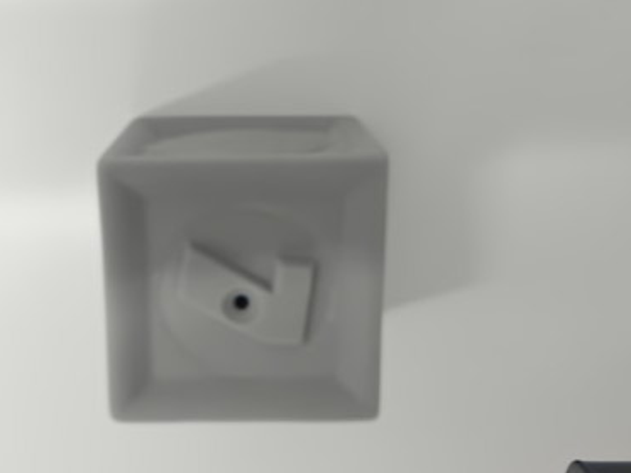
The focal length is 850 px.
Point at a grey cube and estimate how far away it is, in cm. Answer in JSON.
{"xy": [246, 223], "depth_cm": 16.4}
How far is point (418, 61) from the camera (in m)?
0.203
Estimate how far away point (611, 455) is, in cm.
23.3
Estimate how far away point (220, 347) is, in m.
0.171
